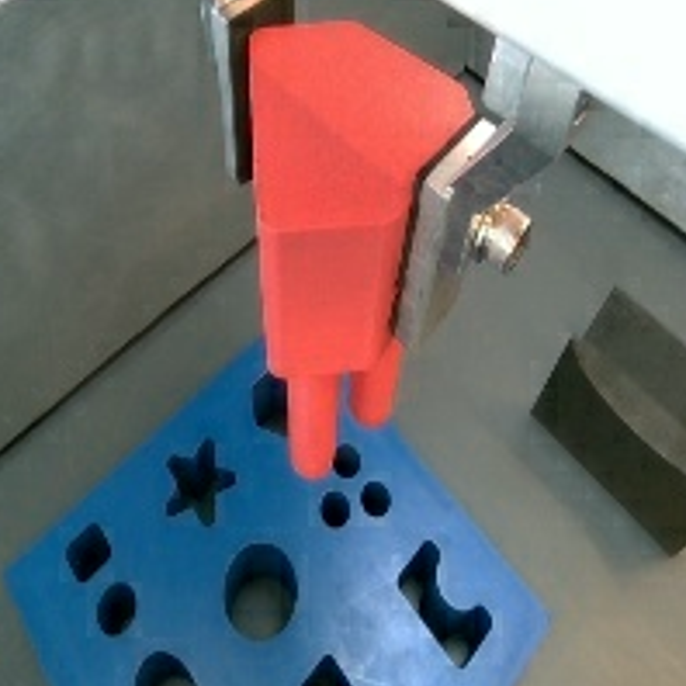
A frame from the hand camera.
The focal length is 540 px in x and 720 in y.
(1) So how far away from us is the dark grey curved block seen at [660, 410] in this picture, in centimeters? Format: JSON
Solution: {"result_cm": 44}
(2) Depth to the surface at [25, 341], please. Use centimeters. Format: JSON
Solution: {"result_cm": 38}
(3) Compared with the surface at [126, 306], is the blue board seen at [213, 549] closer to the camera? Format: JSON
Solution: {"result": true}
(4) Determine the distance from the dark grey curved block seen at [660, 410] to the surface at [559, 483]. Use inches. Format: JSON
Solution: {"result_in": 4}
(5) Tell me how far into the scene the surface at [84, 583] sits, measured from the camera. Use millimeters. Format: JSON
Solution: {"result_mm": 302}
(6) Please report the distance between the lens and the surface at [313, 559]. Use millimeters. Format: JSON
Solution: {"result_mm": 322}
